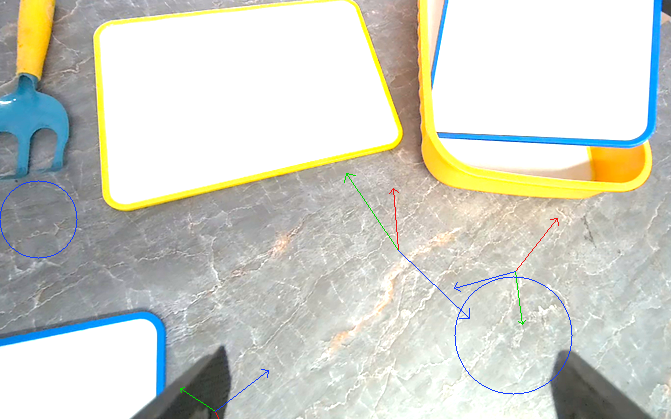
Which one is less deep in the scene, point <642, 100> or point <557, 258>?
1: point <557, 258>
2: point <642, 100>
2

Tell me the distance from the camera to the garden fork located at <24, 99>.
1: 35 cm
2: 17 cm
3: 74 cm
1

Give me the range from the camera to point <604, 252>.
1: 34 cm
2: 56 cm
1

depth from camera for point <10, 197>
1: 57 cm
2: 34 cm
2

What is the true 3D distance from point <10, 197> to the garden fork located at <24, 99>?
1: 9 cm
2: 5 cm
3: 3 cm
1

